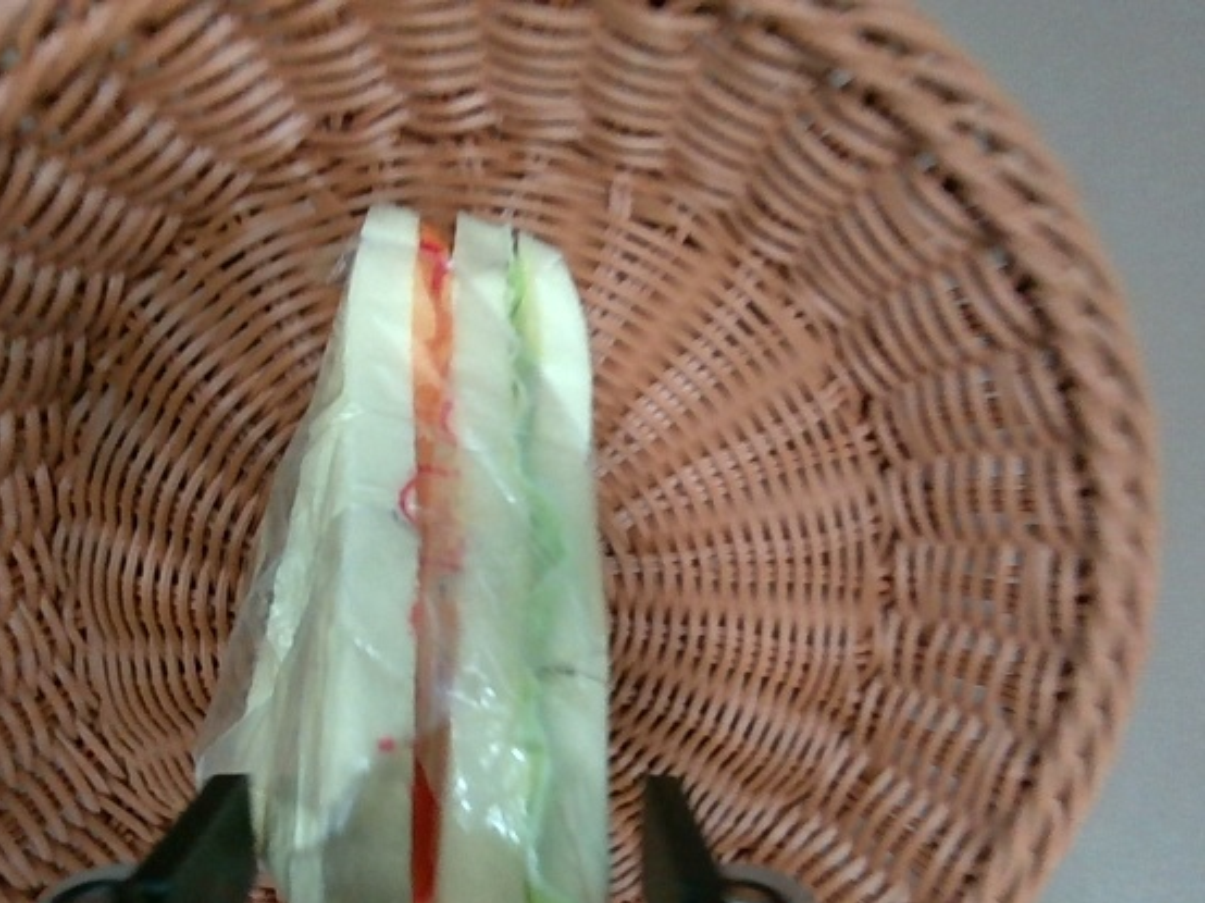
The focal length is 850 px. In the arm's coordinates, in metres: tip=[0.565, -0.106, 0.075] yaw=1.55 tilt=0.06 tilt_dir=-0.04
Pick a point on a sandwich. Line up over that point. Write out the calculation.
Sandwich: at (446, 632)
Where the gripper would land: (452, 803)
Gap right in the image ≈ 0.002 m
Gap up in the image ≈ 0.045 m
Image right, in the arm's axes = (cos(yaw), sin(yaw)) = (cos(1.55), sin(1.55)) = (0.021, 1.000)
Image up, in the arm's axes = (-sin(yaw), cos(yaw)) = (-1.000, 0.021)
Move = gap right * image right + gap up * image up = 0.002 * (0.021, 1.000) + 0.045 * (-1.000, 0.021) = (-0.045, 0.003) m
Target = tip + move = (0.565, -0.106) + (-0.045, 0.003) = (0.520, -0.103) m
Distance to move = sqrt((-0.045)^2 + 0.003^2) = 0.045 m
Lined up before moving (within 0.02 m)? 0.045 >= 0.02, so no
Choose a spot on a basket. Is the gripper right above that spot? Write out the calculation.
Basket: at (858, 436)
Where the gripper would land: (452, 803)
Gap right in the image ≈ 0.099 m
Gap up in the image ≈ 0.063 m
Image right, in the arm's axes = (cos(yaw), sin(yaw)) = (cos(1.55), sin(1.55)) = (0.021, 1.000)
Image up, in the arm's axes = (-sin(yaw), cos(yaw)) = (-1.000, 0.021)
Move = gap right * image right + gap up * image up = 0.099 * (0.021, 1.000) + 0.063 * (-1.000, 0.021) = (-0.061, 0.100) m
Target = tip + move = (0.565, -0.106) + (-0.061, 0.100) = (0.504, -0.006) m
Distance to move = sqrt((-0.061)^2 + 0.100^2) = 0.117 m
Lined up (within 0.02 m)? 0.117 >= 0.02, so no
